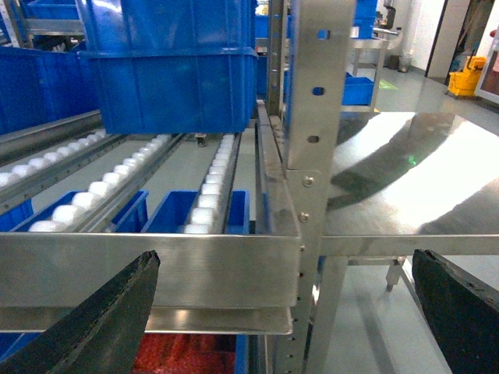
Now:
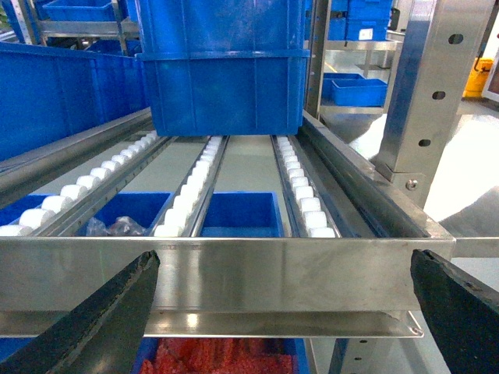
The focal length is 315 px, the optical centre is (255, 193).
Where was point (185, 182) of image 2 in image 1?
[101, 179]
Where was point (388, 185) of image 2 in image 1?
[278, 182]
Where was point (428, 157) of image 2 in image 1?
[319, 153]
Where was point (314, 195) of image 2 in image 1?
[222, 192]
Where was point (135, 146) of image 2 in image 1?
[76, 143]
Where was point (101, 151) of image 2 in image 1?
[44, 149]
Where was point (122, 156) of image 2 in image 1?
[56, 153]
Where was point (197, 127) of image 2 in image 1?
[144, 125]
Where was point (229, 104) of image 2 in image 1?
[174, 102]
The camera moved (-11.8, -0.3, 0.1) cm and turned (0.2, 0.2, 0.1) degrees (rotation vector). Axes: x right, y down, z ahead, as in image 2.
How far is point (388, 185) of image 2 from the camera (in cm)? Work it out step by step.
Match in image 1: (278, 182)
Lens distortion: small
Without the rotation = (278, 182) rotated by (-0.2, -0.2, -0.1) degrees = (277, 183)
Disparity in x = 277 - 388 = -111 px
Pixels from centre = 277 - 255 = 22 px
Depth = (focal length * move right - pixels from centre * move ahead) / disparity = (315 * (-11.8) - 22 * 0.1) / (-111) = (-3717 - 2.2) / (-111) = -3719.2 / (-111) = 33.5 cm
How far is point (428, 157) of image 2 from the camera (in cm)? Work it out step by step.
Match in image 1: (319, 153)
Lens distortion: small
Without the rotation = (319, 153) rotated by (-0.2, -0.2, -0.1) degrees = (318, 154)
Disparity in x = 318 - 428 = -110 px
Pixels from centre = 318 - 255 = 63 px
Depth = (focal length * move right - pixels from centre * move ahead) / disparity = (315 * (-11.8) - 63 * 0.1) / (-110) = (-3717 - 6.3) / (-110) = -3723.3 / (-110) = 33.8 cm
